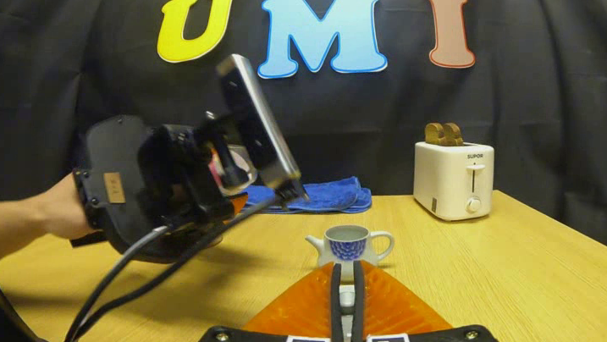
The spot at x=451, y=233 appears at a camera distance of 0.427 m.
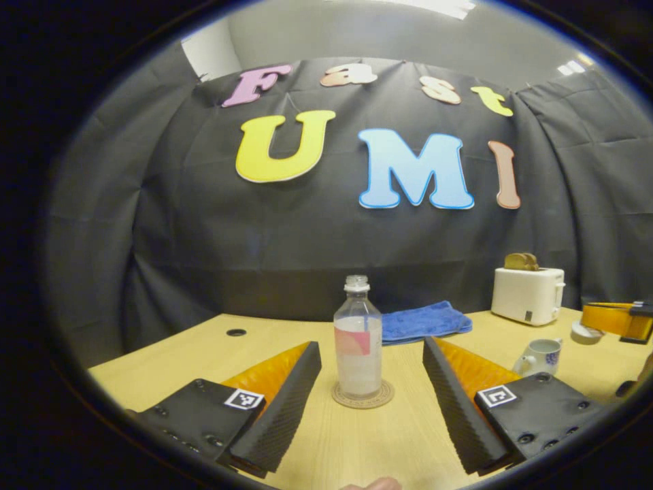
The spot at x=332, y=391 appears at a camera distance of 0.279 m.
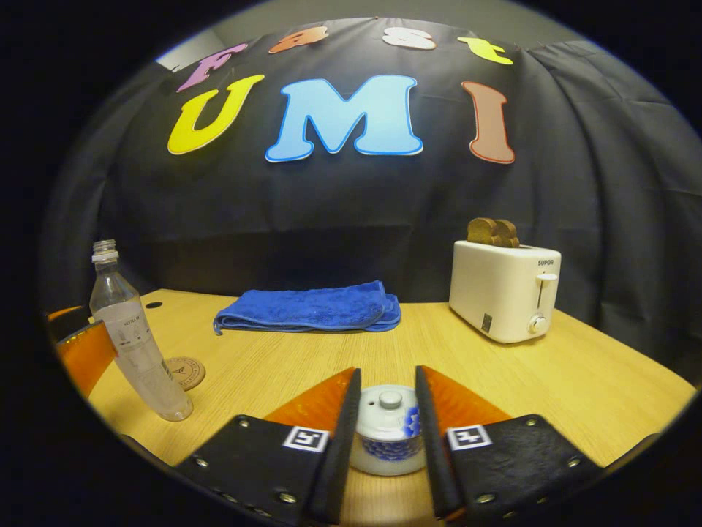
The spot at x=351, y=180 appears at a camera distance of 0.473 m.
